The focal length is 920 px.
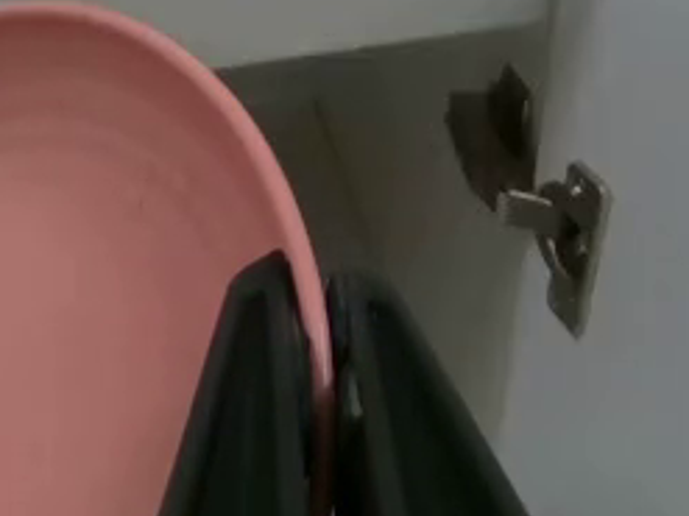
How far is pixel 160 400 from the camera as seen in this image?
136 millimetres

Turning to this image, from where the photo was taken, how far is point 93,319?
0.480 ft

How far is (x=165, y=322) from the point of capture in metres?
0.138

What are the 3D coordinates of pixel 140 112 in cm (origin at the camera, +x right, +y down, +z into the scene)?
(-3.3, -2.3, 14.5)

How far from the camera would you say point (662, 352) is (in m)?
0.263

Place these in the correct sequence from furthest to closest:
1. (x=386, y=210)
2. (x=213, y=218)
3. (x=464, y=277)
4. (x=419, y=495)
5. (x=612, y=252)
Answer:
(x=386, y=210) > (x=464, y=277) > (x=612, y=252) > (x=213, y=218) > (x=419, y=495)

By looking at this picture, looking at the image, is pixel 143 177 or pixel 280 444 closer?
pixel 280 444

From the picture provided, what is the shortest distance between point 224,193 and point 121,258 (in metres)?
0.025

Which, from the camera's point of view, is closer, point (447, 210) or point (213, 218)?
point (213, 218)

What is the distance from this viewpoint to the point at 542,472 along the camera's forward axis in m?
0.361

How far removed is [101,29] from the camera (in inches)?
5.56

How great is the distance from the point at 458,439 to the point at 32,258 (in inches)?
3.75

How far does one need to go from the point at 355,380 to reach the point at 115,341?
0.061 metres

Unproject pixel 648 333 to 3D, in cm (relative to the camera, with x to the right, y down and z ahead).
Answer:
(8.5, 2.2, 26.7)

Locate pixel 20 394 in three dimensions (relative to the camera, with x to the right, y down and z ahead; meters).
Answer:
(-0.056, 0.024, 0.150)

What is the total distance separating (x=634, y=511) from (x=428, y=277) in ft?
0.676

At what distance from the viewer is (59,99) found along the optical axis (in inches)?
6.04

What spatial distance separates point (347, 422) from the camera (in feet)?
0.311

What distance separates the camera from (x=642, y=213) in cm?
25.9

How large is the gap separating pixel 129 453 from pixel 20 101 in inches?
2.59

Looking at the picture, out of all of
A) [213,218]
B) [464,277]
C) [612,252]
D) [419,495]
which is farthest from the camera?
[464,277]

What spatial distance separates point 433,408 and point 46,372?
3.27 inches

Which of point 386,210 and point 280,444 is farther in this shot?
point 386,210
